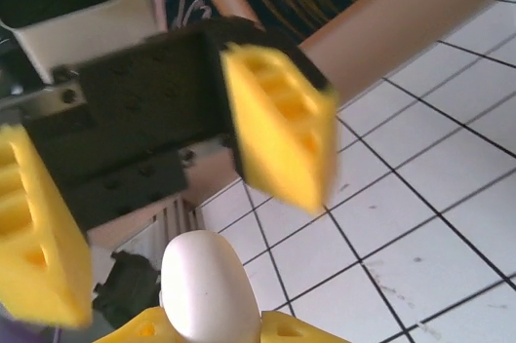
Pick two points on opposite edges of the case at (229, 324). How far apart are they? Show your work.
Actual size ≈ 1.8 cm
Edge pixels: (176, 337), (260, 318)
Apparent size = √((260 − 176)² + (337 − 318)²) = 86 px
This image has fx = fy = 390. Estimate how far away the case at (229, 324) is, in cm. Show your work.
Distance from the camera = focal length × actual size ÷ apparent size = 390 × 1.8 ÷ 86 = 8.2 cm
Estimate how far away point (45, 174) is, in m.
0.12
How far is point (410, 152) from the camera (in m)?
0.51
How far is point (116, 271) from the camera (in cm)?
48.6
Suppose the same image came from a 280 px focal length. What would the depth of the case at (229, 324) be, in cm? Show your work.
Distance from the camera = focal length × actual size ÷ apparent size = 280 × 1.8 ÷ 86 = 5.9 cm
